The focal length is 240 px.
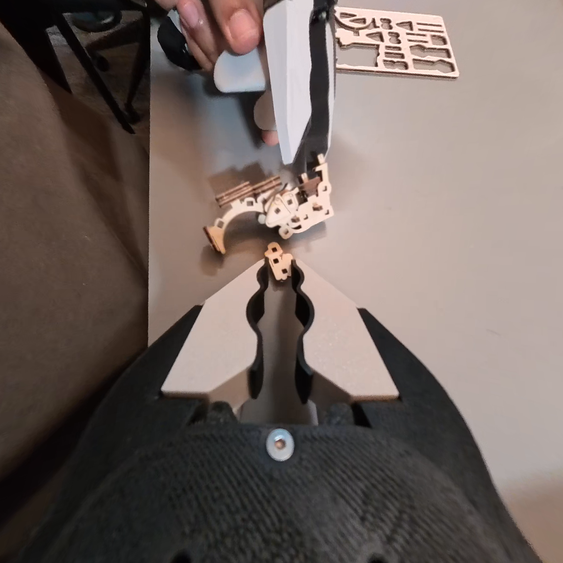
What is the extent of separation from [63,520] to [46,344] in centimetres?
10.6

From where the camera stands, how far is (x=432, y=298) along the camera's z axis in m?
0.16

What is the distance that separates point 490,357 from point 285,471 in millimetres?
171

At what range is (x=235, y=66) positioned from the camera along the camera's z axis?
135 millimetres

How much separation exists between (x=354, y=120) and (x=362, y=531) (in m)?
0.25

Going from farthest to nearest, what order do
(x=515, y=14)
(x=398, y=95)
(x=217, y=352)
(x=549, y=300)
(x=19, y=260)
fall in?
(x=515, y=14) > (x=398, y=95) > (x=549, y=300) > (x=19, y=260) > (x=217, y=352)

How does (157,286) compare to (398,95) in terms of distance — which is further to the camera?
(398,95)

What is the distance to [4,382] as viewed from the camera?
0.343ft

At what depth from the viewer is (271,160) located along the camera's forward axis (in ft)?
0.61

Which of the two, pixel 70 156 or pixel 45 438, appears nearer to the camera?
pixel 45 438

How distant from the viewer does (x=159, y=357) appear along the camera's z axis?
0.07 meters

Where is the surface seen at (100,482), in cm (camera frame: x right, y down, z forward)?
(-3.7, 4.1, 4.8)

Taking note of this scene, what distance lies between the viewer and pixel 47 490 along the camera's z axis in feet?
0.39

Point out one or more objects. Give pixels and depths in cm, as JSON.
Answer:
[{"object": "smooth grey tabletop", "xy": [426, 213], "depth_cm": 18.2}]

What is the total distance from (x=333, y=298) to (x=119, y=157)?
19.2 cm

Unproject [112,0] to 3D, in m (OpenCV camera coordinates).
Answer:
(-0.150, -0.250, 0.210)

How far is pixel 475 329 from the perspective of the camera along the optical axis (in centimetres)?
15.7

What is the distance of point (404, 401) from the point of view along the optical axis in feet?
0.20
